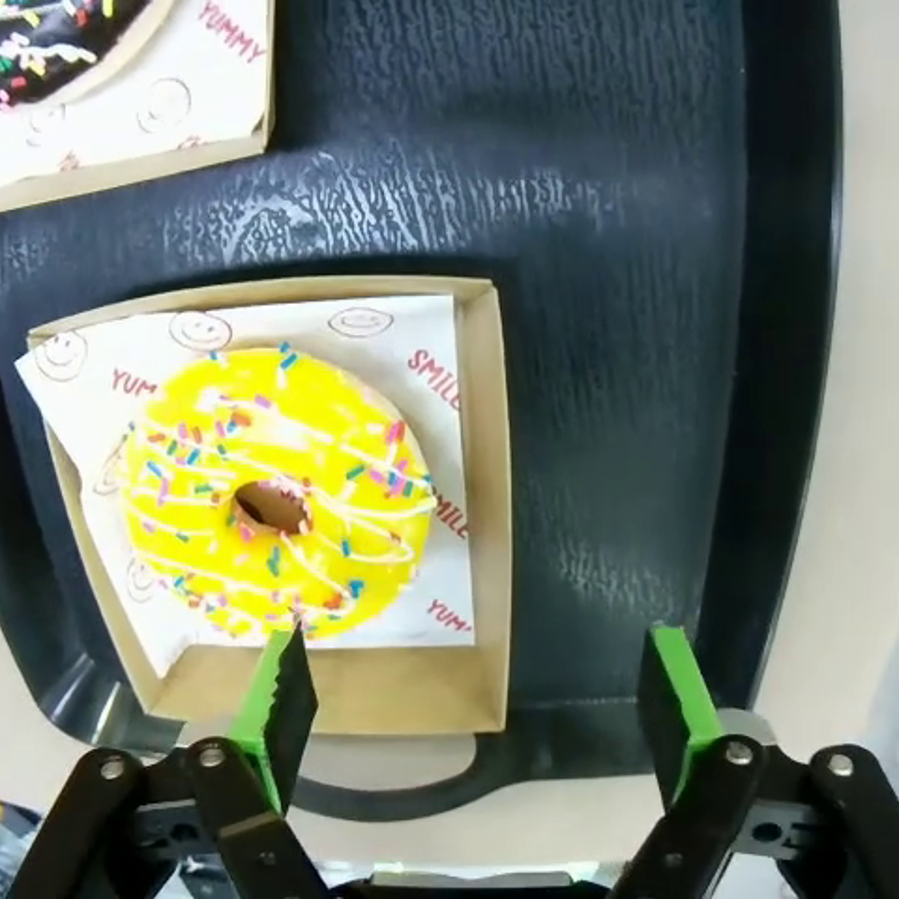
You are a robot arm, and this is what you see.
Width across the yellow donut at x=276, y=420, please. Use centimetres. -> Approximately 8.7cm.
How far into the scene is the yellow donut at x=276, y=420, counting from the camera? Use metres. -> 0.171m.
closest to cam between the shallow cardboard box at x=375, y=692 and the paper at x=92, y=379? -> Going with the paper.
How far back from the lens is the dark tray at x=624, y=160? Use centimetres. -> Approximately 17.4cm.
